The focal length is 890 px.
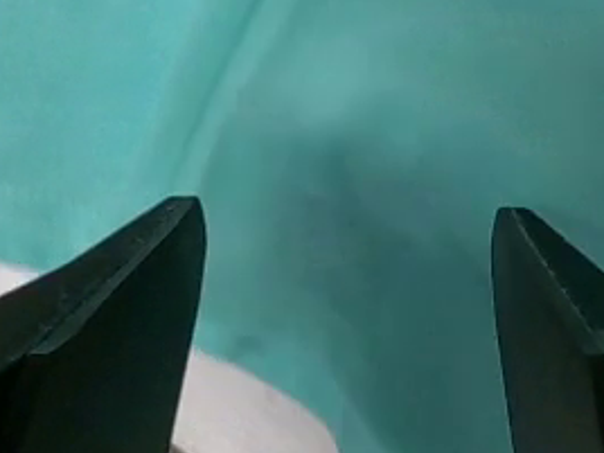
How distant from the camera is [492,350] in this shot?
0.187 m

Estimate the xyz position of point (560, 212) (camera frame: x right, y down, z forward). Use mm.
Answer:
(49, -3, 165)

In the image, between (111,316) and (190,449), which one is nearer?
(111,316)

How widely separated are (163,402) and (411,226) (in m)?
0.072

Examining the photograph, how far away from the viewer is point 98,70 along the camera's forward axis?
21.4 centimetres

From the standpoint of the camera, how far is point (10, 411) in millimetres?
80

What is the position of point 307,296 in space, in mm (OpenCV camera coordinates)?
(2, 16, 208)

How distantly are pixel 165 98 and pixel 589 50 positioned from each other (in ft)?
0.327

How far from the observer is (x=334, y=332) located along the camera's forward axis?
20.8cm

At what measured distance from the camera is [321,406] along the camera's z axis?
0.221 meters

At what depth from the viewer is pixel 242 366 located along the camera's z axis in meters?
0.230

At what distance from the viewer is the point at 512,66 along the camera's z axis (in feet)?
0.520

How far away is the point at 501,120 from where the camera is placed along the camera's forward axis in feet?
0.539

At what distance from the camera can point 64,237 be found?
24.6cm

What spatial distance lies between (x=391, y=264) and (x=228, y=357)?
0.060 m

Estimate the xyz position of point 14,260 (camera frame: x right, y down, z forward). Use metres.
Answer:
(-0.081, 0.009, 0.259)

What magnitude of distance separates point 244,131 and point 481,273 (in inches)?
2.40

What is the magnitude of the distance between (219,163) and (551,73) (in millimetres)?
83
